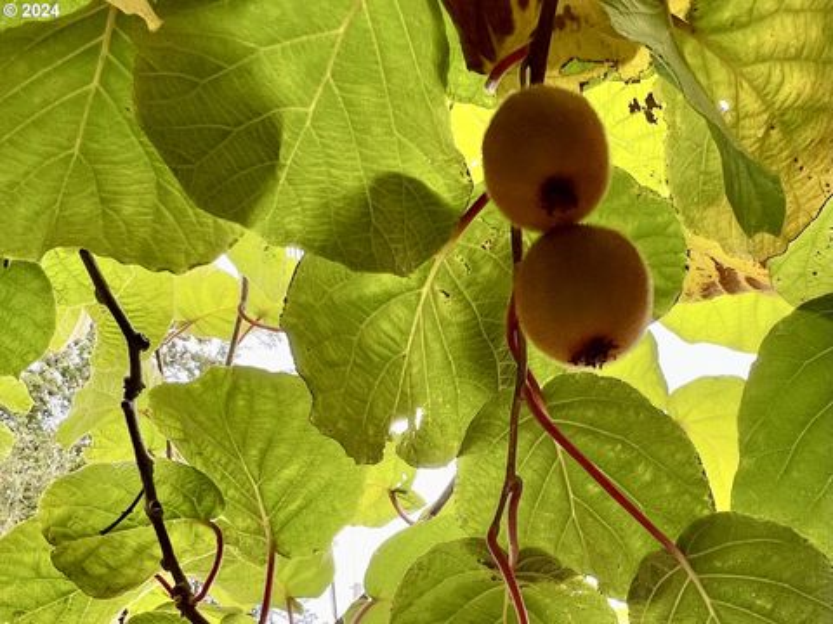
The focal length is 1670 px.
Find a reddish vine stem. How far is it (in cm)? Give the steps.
Position in the image: (594, 468)
Edges: (524, 390), (686, 567)
Span in pixels = √((686 - 524)² + (567 - 390)²) = 240 px
Actual span ≈ 10.8 cm
Distance from the camera = focal length · actual span / span in pixels = 1670 · 10.8 / 240 = 75.2 cm
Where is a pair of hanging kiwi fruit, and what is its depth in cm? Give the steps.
Position in the image: (570, 255)
Edges: (528, 89), (601, 363)
Span in pixels = √((601 - 528)² + (363 - 89)²) = 284 px
Actual span ≈ 10.7 cm
Distance from the camera = focal length · actual span / span in pixels = 1670 · 10.7 / 284 = 62.9 cm
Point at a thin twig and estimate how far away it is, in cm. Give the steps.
Position in the image: (238, 321)
Edges: (229, 364), (247, 278)
Span in pixels = √((247 - 229)² + (364 - 278)²) = 88 px
Actual span ≈ 6.0 cm
Distance from the camera = focal length · actual span / span in pixels = 1670 · 6.0 / 88 = 113.9 cm
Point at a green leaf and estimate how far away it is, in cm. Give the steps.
Position in the image: (571, 491)
Edges: (459, 460), (708, 493)
Span in pixels = √((708 - 459)² + (493 - 460)²) = 251 px
Actual span ≈ 12.2 cm
Distance from the camera = focal length · actual span / span in pixels = 1670 · 12.2 / 251 = 81.2 cm
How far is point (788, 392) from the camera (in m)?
0.822
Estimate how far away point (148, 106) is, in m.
0.687
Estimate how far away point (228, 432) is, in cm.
91.3
